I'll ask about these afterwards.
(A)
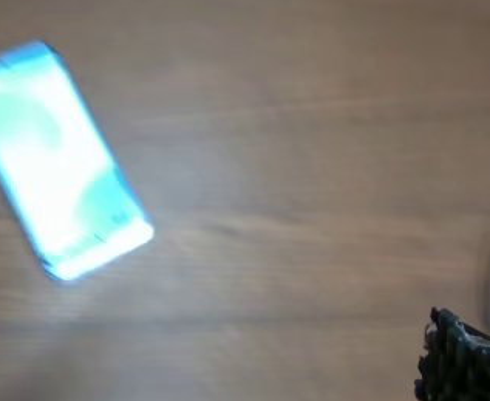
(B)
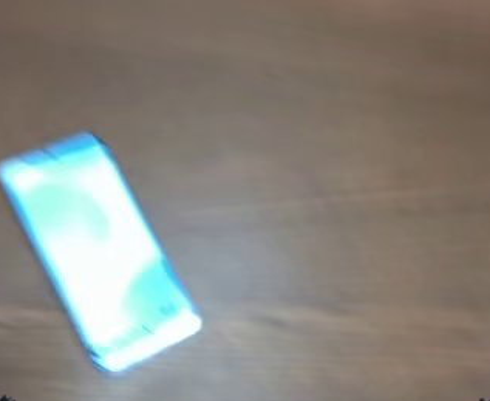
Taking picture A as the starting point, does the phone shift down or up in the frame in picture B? down
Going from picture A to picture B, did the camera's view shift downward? no
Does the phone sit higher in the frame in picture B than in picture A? no
